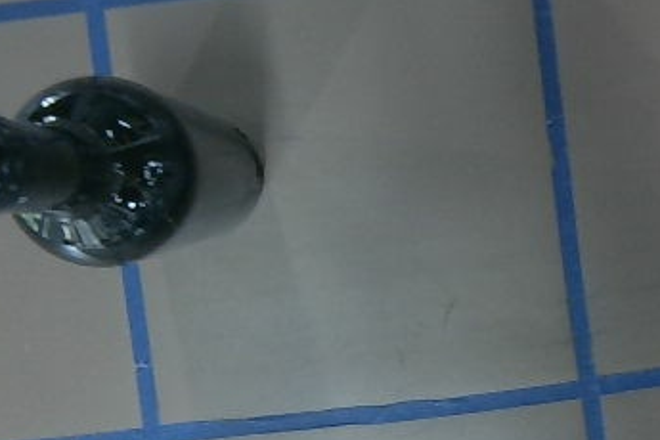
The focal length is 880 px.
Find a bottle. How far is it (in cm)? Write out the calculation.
Pixel: (104, 169)
Opposite edges: (51, 251), (123, 80)
Apparent span = sqrt((123 - 51)^2 + (251 - 80)^2) = 186 px
Real span ≈ 6.9 cm
Depth = focal length * real span / apparent span = 880 * 6.9 / 186 = 32.6 cm
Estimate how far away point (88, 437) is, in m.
0.491
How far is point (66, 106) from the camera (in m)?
0.321
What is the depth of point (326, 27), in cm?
47.6
